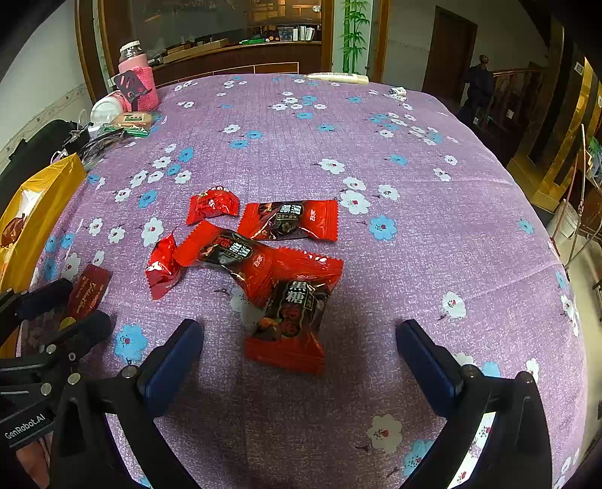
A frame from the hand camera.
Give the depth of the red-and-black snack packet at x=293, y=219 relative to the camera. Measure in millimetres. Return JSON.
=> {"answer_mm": 140}
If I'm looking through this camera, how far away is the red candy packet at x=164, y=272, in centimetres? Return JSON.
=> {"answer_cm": 11.0}
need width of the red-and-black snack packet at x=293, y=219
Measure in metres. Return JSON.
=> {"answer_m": 0.025}
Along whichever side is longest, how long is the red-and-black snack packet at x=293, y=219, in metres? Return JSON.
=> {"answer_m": 0.064}
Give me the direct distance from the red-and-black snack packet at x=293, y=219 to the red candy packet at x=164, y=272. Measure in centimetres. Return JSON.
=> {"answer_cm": 8.2}
